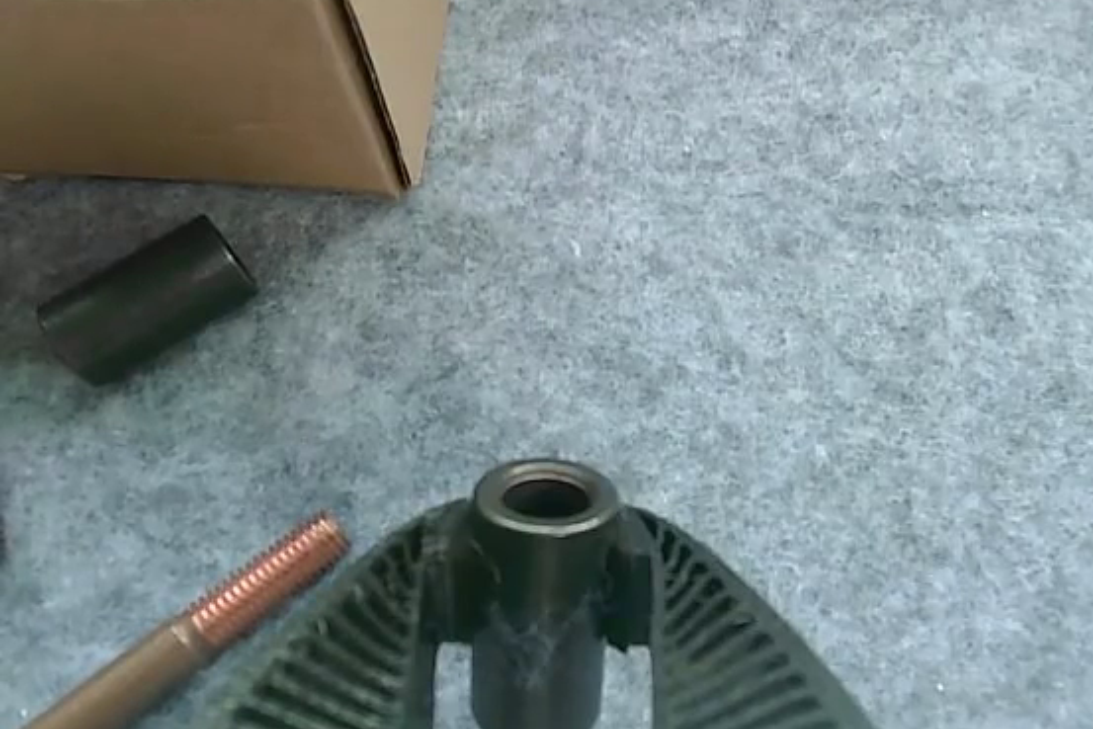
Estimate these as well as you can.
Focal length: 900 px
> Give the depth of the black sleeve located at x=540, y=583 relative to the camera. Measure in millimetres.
106 mm
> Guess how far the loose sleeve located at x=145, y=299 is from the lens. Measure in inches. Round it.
6 in
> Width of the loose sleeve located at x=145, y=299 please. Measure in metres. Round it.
0.02 m
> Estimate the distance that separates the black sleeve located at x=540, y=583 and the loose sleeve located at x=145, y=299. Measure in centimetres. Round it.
10 cm
